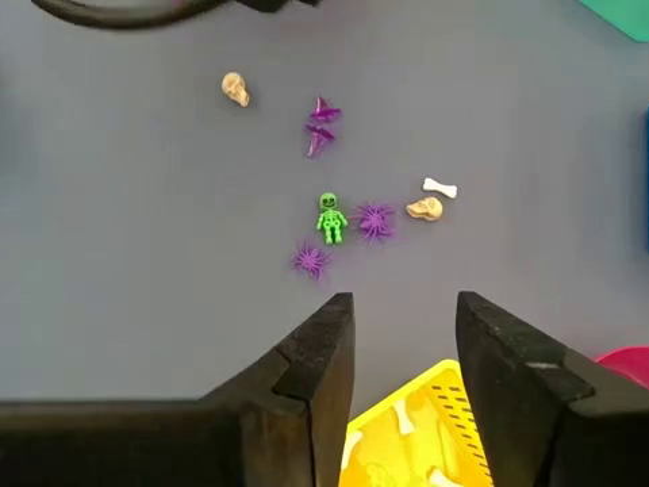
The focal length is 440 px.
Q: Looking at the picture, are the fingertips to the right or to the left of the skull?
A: Right.
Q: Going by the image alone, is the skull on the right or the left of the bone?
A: Left.
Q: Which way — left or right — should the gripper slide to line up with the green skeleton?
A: Left.
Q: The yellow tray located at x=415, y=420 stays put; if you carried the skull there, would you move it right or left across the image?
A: Right.
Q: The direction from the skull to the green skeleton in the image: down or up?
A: Down.
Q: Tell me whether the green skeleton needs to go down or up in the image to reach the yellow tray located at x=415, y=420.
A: Down.
